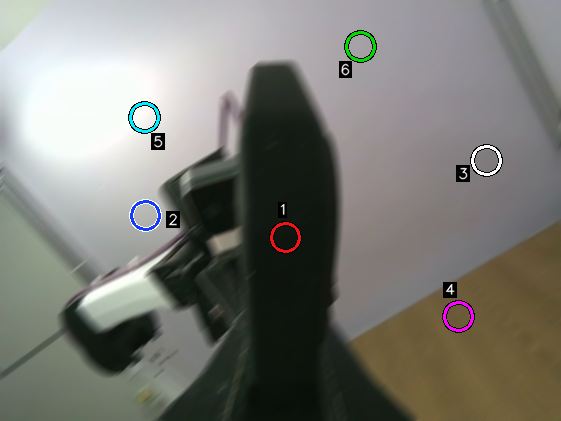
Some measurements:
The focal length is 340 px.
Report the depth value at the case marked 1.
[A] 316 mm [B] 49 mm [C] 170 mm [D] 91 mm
B

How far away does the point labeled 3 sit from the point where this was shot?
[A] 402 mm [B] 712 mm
B

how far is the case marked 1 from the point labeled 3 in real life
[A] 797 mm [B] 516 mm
A

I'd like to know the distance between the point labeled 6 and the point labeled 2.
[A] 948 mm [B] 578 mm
B

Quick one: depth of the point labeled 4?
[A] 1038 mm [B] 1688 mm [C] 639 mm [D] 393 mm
C

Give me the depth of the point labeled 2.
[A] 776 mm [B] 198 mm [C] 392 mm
A

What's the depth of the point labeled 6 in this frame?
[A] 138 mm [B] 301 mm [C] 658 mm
C

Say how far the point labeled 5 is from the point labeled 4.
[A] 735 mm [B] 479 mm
A

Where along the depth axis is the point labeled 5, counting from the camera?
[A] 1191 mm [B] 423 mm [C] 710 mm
C

